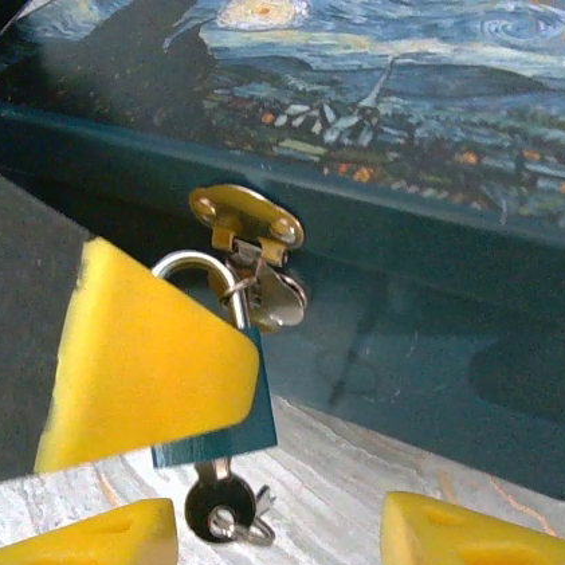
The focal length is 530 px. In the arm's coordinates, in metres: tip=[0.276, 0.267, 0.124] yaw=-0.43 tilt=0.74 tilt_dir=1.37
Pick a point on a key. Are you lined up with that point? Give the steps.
Key: at (216, 510)
Spot straight below the gripper: (337, 494)
Gap right in the image ≈ -0.013 m
Gap up in the image ≈ 0.000 m
Image right, in the arm's axes = (cos(yaw), sin(yaw)) = (cos(-0.43), sin(-0.43)) = (0.909, -0.417)
Image up, in the arm's axes = (-sin(yaw), cos(yaw)) = (0.417, 0.909)
Move = gap right × image right + gap up × image up = -0.013 × (0.909, -0.417) + 0.000 × (0.417, 0.909) = (-0.012, 0.005) m
Target = tip + move = (0.276, 0.267) + (-0.012, 0.005) = (0.264, 0.272) m
Length of the move = √((-0.012)² + 0.005²) = 0.013 m
Lined up (within 0.02 m)? 0.013 < 0.02, so yes
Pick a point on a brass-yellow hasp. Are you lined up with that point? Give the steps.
Brass-yellow hasp: at (243, 214)
Spot straight below the gripper: (337, 494)
Gap right in the image ≈ -0.005 m
Gap up in the image ≈ 0.058 m
Image right, in the arm's axes = (cos(yaw), sin(yaw)) = (cos(-0.43), sin(-0.43)) = (0.909, -0.417)
Image up, in the arm's axes = (-sin(yaw), cos(yaw)) = (0.417, 0.909)
Move = gap right × image right + gap up × image up = -0.005 × (0.909, -0.417) + 0.058 × (0.417, 0.909) = (0.020, 0.055) m
Target = tip + move = (0.276, 0.267) + (0.020, 0.055) = (0.296, 0.322) m
Length of the move = √(0.020² + 0.055²) = 0.059 m
Lined up (within 0.02 m)? 0.059 ≥ 0.02, so no
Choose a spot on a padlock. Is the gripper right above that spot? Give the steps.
Padlock: at (230, 438)
Spot straight below the gripper: (337, 494)
Gap right in the image ≈ -0.009 m
Gap up in the image ≈ 0.015 m
Image right, in the arm's axes = (cos(yaw), sin(yaw)) = (cos(-0.43), sin(-0.43)) = (0.909, -0.417)
Image up, in the arm's axes = (-sin(yaw), cos(yaw)) = (0.417, 0.909)
Move = gap right × image right + gap up × image up = -0.009 × (0.909, -0.417) + 0.015 × (0.417, 0.909) = (-0.002, 0.017) m
Target = tip + move = (0.276, 0.267) + (-0.002, 0.017) = (0.274, 0.284) m
Length of the move = √((-0.002)² + 0.017²) = 0.017 m
Lined up (within 0.02 m)? 0.017 < 0.02, so yes
